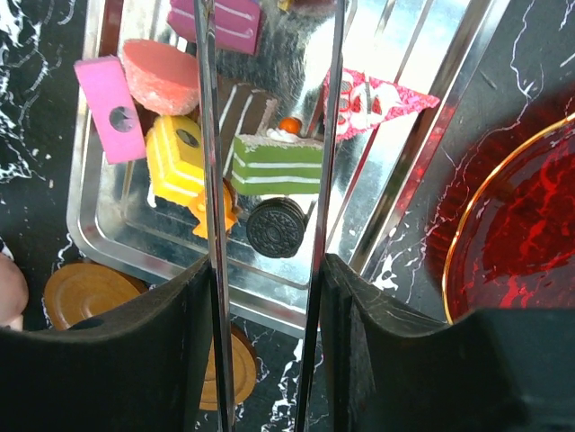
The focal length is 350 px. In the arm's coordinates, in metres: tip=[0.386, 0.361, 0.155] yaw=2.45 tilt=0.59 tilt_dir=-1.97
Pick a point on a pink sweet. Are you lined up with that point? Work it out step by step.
Pink sweet: at (101, 76)
Where the gripper would land: (305, 188)
Gap right in the picture ≈ -0.125 m
Gap up in the picture ≈ 0.077 m
Picture right, in the arm's axes = (cos(yaw), sin(yaw)) = (cos(2.45), sin(2.45)) = (-0.770, 0.638)
Picture up, in the arm's axes = (-sin(yaw), cos(yaw)) = (-0.638, -0.770)
Move = gap right × picture right + gap up × picture up = -0.125 × (-0.770, 0.638) + 0.077 × (-0.638, -0.770) = (0.047, -0.139) m
Target = tip + move = (0.386, 0.361) + (0.047, -0.139) = (0.433, 0.222) m
Distance to move = √(0.047² + (-0.139)²) = 0.147 m
Lined up (within 0.02 m)? 0.147 ≥ 0.02, so no
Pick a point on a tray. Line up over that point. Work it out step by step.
Tray: at (424, 45)
Where the gripper would land: (305, 188)
Gap right in the picture ≈ 0.076 m
Gap up in the picture ≈ 0.101 m
Picture right, in the arm's axes = (cos(yaw), sin(yaw)) = (cos(2.45), sin(2.45)) = (-0.770, 0.638)
Picture up, in the arm's axes = (-sin(yaw), cos(yaw)) = (-0.638, -0.770)
Move = gap right × picture right + gap up × picture up = 0.076 × (-0.770, 0.638) + 0.101 × (-0.638, -0.770) = (-0.123, -0.029) m
Target = tip + move = (0.386, 0.361) + (-0.123, -0.029) = (0.263, 0.332) m
Distance to move = √((-0.123)² + (-0.029)²) = 0.126 m
Lined up to begin with (within 0.02 m)? 0.126 ≥ 0.02, so no
